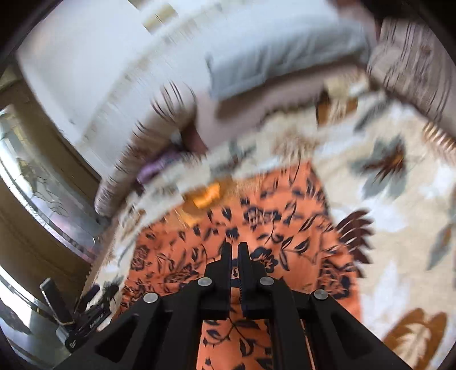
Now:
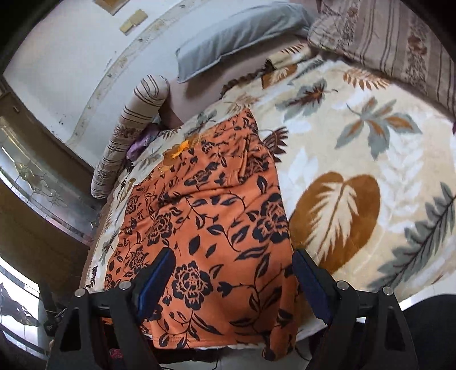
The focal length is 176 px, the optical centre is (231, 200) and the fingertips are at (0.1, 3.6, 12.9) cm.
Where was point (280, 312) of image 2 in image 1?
out of view
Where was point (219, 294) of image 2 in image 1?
out of view
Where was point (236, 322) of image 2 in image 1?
out of view
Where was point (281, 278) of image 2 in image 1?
out of view
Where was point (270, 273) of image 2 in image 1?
out of view
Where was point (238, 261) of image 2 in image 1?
out of view
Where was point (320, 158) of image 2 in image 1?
[411, 284]
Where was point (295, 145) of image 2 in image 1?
[384, 253]
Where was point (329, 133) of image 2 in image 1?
[421, 239]
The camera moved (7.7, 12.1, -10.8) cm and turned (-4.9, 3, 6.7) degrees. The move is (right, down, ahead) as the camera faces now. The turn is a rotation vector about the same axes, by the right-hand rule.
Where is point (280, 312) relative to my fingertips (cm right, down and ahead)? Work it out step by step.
In image 1: out of view, so can't triangulate
Depth ≈ 13.6 cm
Right of the camera ≈ 4.6 cm
Down from the camera ≈ 10.6 cm
From the fingertips = (right, down, depth) - fingertips = (4.6, 10.6, 13.6) - (0.1, 3.6, 12.9) = (4.5, 7.0, 0.7) cm
Is that point where the fingertips would close? no
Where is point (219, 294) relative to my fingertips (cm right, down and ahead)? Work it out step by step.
In image 1: out of view, so can't triangulate
Depth ≈ 19.0 cm
Right of the camera ≈ -1.4 cm
Down from the camera ≈ 11.3 cm
From the fingertips = (right, down, depth) - fingertips = (-1.4, 11.3, 19.0) - (0.1, 3.6, 12.9) = (-1.5, 7.7, 6.1) cm
Is that point where the fingertips would close? no
